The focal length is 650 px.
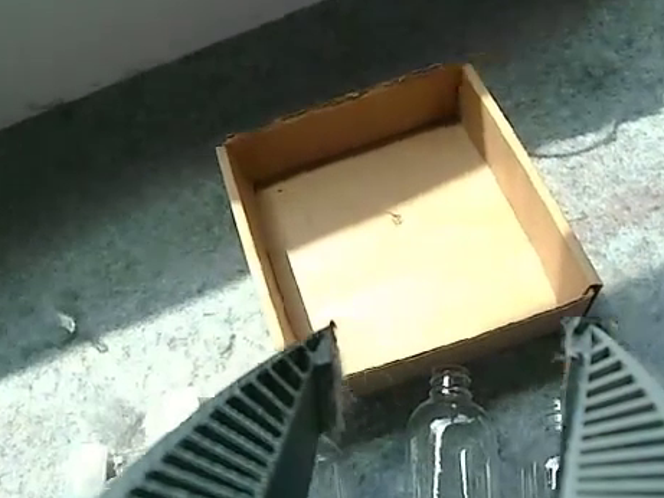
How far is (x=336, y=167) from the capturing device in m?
0.401

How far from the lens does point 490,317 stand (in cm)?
34.0

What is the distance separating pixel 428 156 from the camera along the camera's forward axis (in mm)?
396

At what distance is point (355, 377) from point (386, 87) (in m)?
0.172

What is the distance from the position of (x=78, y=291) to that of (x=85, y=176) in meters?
0.084

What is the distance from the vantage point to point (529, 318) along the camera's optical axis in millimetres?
297

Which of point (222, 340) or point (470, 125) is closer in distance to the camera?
point (222, 340)

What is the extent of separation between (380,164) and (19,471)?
0.848ft

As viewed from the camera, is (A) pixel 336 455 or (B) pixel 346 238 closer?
(A) pixel 336 455

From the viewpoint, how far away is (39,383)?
14.22 inches

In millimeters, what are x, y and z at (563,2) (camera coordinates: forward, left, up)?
(443, -159, 170)

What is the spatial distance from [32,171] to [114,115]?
0.065 m

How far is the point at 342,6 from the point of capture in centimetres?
47.3

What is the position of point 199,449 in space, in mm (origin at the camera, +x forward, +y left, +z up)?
(98, 20, -30)

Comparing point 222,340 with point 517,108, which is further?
point 517,108

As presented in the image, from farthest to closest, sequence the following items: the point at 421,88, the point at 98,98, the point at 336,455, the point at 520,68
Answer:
the point at 98,98, the point at 520,68, the point at 421,88, the point at 336,455

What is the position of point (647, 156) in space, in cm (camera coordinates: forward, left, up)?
(37.5, -18.4, 5.4)

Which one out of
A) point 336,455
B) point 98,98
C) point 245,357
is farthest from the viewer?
point 98,98

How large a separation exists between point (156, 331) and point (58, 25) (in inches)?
8.19

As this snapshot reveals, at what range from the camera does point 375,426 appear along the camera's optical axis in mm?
323

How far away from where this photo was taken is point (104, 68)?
0.454m

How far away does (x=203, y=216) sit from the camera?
0.400m

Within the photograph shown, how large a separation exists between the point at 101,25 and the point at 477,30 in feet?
0.818
